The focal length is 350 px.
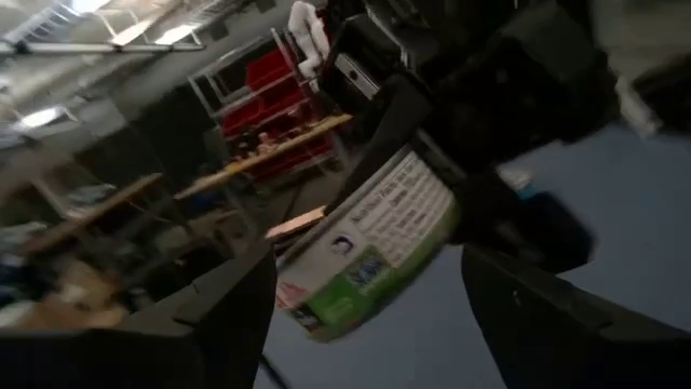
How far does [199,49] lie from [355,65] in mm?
4701

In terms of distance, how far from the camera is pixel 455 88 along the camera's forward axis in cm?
19.3

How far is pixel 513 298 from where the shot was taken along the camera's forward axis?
0.082m

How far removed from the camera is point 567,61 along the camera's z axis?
0.161 metres

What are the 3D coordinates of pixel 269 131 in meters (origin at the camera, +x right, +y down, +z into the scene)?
(-0.745, -0.630, 3.322)

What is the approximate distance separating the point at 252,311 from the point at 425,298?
407mm

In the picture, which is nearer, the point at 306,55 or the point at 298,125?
the point at 306,55

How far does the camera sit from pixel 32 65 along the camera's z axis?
382.5 cm

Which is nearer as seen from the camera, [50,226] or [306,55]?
[306,55]

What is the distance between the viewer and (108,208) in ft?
10.396

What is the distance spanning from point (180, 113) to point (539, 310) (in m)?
4.535

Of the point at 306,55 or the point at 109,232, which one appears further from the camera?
the point at 109,232

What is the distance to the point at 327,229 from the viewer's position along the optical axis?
0.380ft

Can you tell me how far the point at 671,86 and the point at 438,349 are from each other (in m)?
0.629

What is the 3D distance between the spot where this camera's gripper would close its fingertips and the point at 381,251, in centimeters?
0.6

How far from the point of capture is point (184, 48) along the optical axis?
4.206 metres

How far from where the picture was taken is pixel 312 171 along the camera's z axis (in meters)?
3.780

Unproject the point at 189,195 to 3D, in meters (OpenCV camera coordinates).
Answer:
(-1.548, -0.026, 3.406)

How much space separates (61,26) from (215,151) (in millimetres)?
2257

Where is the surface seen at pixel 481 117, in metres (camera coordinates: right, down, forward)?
(0.075, -0.045, 0.196)

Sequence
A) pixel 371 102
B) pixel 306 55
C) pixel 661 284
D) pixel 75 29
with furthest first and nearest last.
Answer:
pixel 75 29, pixel 306 55, pixel 661 284, pixel 371 102

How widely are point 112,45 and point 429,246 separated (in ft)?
16.551

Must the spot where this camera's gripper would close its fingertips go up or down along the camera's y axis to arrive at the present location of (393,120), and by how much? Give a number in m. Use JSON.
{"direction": "up", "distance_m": 0.060}

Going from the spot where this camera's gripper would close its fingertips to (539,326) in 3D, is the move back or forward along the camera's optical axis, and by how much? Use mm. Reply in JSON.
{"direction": "back", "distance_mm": 36}

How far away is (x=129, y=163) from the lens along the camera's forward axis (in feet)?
12.818

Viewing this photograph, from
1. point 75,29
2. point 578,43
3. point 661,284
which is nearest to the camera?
point 578,43

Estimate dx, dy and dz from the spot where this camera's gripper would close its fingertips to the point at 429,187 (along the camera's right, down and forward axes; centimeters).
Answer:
(2.0, -2.3, 2.0)
